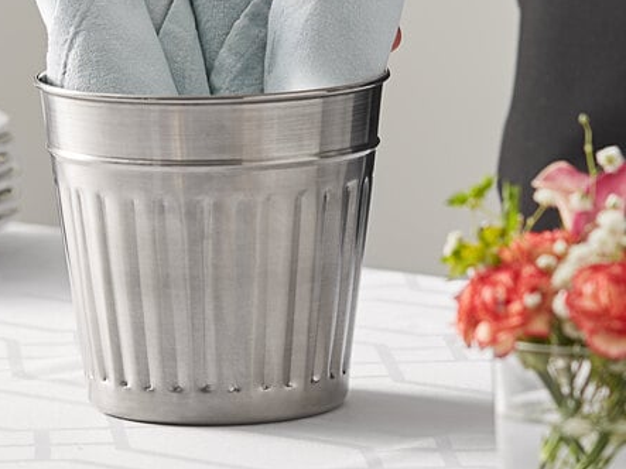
> What's the range from the camera to the stainless steel bucket located at (215, 246)?
around 1.27 meters
> What's the range from the camera to the orange carnation located at (505, 307)?
around 1.06 meters
> What's the range from the camera to the surface at (584, 281)?
around 1.04 meters
> What's the range from the camera to the bucket base located at (221, 403)?
around 1.29 meters
> What's the range from the camera to the bucket rim located at (207, 98)?
around 1.25 meters
> What's the range from the camera to the surface at (122, 414)?
around 1.30 meters
